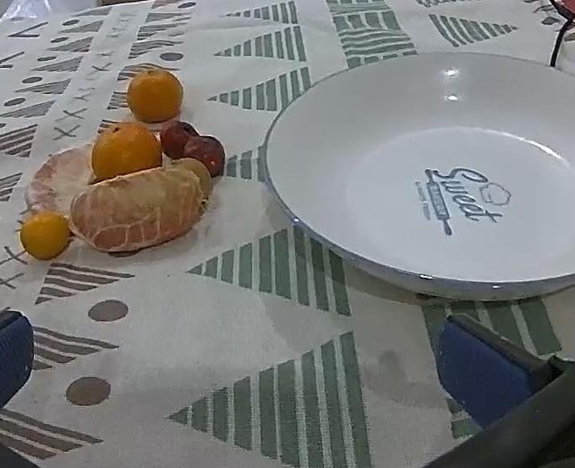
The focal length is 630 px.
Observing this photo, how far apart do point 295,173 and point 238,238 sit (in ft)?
0.14

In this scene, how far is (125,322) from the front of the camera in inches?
10.77

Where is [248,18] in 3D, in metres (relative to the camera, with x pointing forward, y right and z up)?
(0.547, -0.034, 0.194)

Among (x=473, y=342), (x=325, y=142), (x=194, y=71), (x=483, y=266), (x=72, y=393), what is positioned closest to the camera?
(x=473, y=342)

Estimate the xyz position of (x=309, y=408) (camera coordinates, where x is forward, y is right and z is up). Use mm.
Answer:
(232, 9, -66)

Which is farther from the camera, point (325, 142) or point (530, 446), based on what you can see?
point (325, 142)

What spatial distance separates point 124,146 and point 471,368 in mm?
265

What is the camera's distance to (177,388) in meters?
0.24

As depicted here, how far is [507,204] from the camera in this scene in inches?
12.20

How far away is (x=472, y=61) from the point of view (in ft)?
1.22

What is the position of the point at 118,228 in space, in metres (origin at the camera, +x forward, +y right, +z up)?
(0.306, -0.084, 0.002)

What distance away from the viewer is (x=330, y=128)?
0.35 metres

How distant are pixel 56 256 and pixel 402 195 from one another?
18.3 cm

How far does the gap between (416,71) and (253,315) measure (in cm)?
19.0

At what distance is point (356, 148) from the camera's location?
34.9 cm

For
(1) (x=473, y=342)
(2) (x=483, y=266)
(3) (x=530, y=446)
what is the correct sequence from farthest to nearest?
(2) (x=483, y=266)
(1) (x=473, y=342)
(3) (x=530, y=446)

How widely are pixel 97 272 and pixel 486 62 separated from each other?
26.0 centimetres

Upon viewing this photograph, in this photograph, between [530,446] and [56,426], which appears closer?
[530,446]

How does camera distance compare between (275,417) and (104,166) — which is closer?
(275,417)

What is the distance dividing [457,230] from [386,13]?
29.8 cm

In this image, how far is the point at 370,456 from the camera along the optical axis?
21.3cm

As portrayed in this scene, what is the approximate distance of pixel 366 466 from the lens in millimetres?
211

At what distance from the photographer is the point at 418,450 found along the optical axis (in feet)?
0.70
